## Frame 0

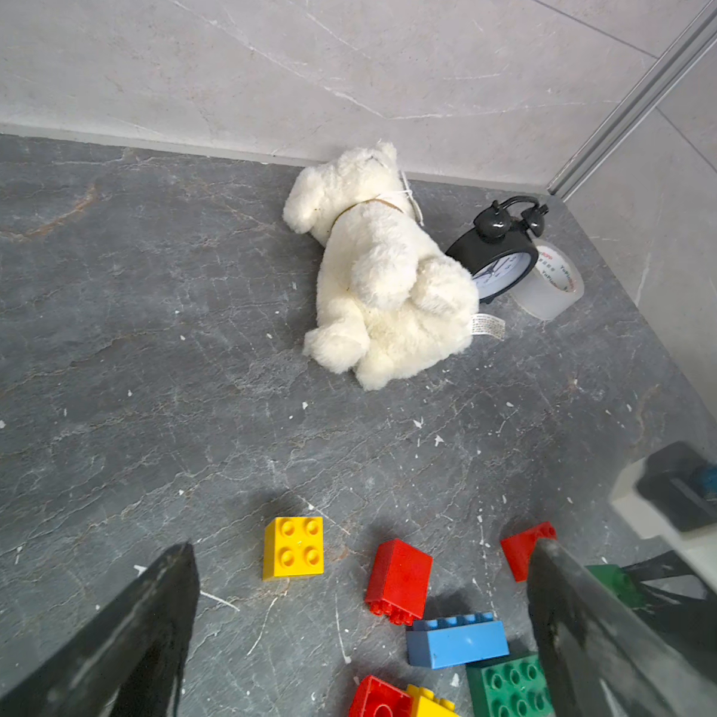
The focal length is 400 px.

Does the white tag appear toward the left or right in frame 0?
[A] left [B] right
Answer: B
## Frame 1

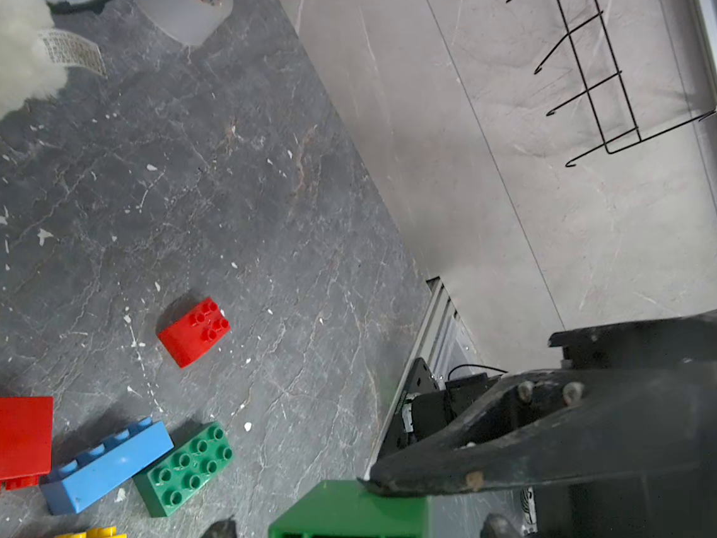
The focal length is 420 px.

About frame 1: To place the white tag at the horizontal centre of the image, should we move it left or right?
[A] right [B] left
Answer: A
